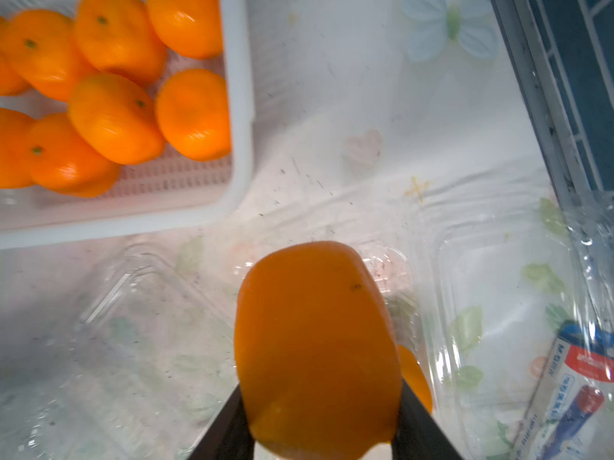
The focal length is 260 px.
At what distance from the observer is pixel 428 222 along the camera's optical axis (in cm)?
26.0

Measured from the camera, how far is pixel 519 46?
0.26 metres

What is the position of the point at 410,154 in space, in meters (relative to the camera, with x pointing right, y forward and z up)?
(0.107, 0.263, 0.072)

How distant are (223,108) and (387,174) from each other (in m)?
0.17

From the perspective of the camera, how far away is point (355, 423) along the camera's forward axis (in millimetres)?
68

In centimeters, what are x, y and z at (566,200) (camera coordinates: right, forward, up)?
(25.3, 24.4, 2.7)

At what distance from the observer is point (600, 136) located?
24.9cm

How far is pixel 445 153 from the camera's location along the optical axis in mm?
258

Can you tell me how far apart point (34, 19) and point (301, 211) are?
296 millimetres

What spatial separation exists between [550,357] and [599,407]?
0.05m

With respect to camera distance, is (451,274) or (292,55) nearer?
(451,274)

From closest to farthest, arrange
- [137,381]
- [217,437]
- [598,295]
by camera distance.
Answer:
[217,437] < [598,295] < [137,381]

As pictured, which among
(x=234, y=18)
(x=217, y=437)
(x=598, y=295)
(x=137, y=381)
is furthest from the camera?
(x=137, y=381)

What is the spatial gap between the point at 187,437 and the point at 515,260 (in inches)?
15.88

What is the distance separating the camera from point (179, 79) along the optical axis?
0.23 m

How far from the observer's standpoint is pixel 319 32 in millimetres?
280

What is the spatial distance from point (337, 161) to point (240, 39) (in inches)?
5.26

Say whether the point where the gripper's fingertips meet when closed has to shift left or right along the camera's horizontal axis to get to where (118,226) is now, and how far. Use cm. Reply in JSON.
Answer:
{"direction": "left", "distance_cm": 14.3}

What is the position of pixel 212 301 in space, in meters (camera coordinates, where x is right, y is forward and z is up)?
(-0.108, 0.299, -0.077)

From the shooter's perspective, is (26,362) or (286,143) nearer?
(286,143)

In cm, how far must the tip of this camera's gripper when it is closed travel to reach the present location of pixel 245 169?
13.6

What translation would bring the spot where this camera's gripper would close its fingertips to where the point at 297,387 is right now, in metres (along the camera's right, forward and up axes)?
(-0.006, -0.024, 0.013)

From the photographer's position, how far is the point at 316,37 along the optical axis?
281 millimetres

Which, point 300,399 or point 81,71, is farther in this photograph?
point 81,71

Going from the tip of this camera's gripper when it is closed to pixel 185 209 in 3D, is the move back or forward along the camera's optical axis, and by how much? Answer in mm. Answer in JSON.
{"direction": "forward", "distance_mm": 96}

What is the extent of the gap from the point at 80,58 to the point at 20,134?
0.09 meters

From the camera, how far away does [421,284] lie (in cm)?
26.1
